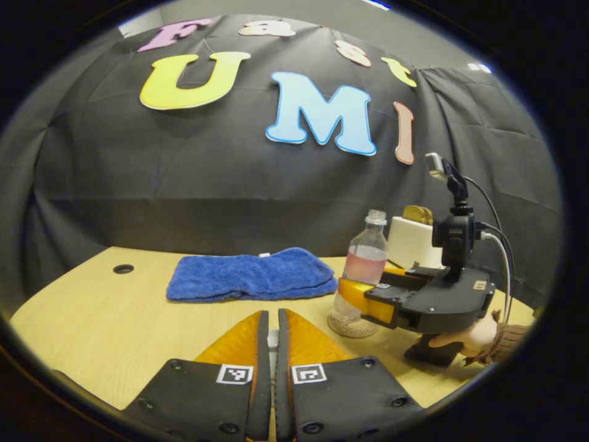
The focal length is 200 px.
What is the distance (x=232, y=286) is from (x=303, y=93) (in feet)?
2.15

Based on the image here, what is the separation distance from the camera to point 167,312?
249 mm

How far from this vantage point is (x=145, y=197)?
1.416 feet

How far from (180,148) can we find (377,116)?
68.5 centimetres

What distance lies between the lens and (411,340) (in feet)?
0.75

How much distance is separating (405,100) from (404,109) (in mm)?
82

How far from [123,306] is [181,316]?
12.4cm

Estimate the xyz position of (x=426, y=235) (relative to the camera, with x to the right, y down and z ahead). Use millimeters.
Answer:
(389, 43, 479)

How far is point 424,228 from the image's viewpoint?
1.606 feet

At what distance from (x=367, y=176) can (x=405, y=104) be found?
1.637 ft

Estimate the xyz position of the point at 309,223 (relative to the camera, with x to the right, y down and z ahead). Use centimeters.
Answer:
(4.7, 1.0, 61.0)

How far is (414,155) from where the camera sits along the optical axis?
2.297 ft

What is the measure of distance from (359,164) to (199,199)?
524 mm

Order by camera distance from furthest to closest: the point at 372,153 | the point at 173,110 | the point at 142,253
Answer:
the point at 372,153 → the point at 142,253 → the point at 173,110

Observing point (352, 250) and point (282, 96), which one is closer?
point (352, 250)

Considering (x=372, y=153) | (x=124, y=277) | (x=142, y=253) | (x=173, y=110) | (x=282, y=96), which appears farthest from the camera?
(x=372, y=153)

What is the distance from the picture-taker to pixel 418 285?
0.20 metres

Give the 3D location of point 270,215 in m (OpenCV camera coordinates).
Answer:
(-0.070, -0.019, 0.566)

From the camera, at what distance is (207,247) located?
0.53 meters

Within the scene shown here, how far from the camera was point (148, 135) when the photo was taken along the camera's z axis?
0.39 m

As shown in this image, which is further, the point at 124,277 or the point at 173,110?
the point at 173,110

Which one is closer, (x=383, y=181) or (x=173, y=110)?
(x=173, y=110)

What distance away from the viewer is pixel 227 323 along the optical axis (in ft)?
0.86
